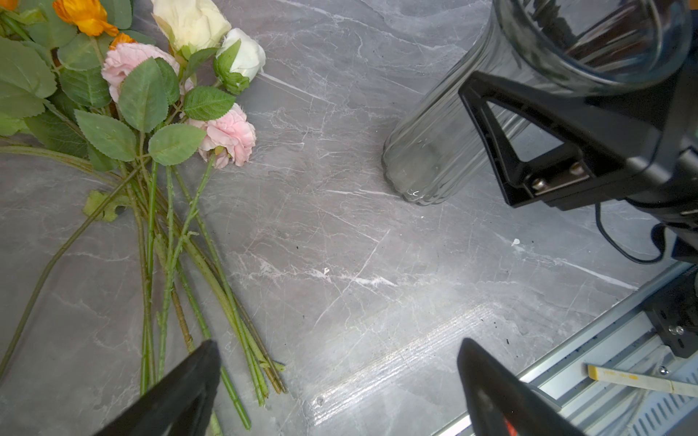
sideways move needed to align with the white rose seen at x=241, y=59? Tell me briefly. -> Looks like 114 millimetres to the left.
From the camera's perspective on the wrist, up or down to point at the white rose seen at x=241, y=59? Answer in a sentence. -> Move the hand up.
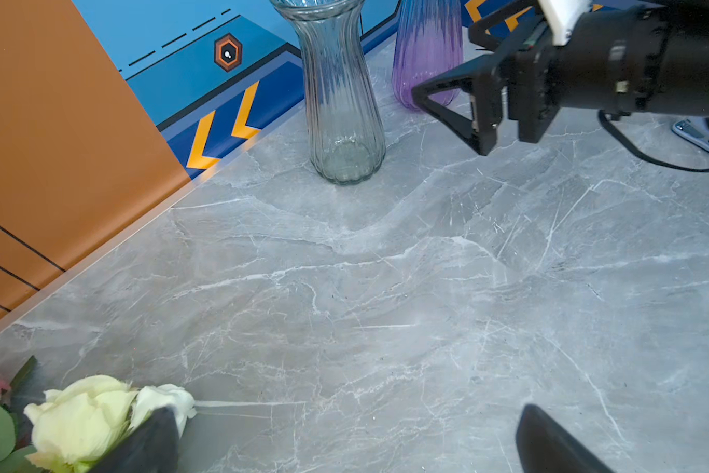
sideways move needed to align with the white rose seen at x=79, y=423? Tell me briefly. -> Looks like 210 millimetres to the left.
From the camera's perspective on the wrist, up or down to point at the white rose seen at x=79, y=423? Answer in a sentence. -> Move the hand down.
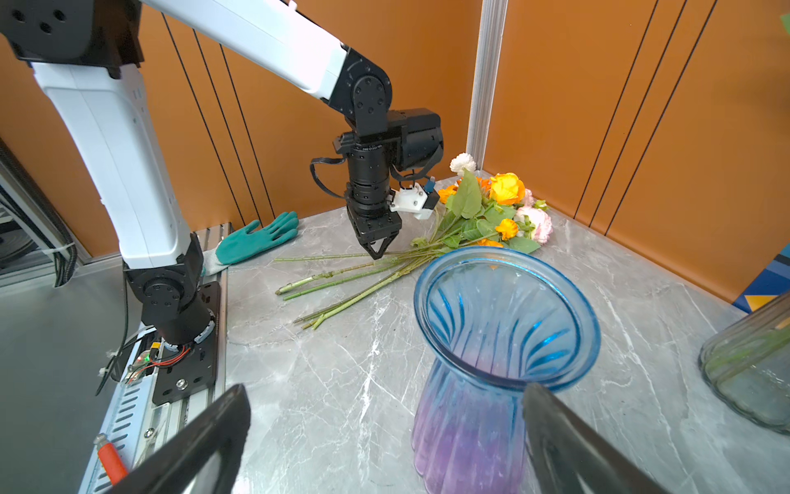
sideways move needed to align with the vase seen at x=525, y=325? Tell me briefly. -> Looks like 94 millimetres to the right.
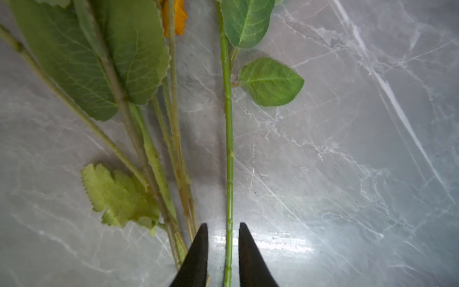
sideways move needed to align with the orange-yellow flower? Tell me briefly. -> Looks like 29 millimetres to the left.
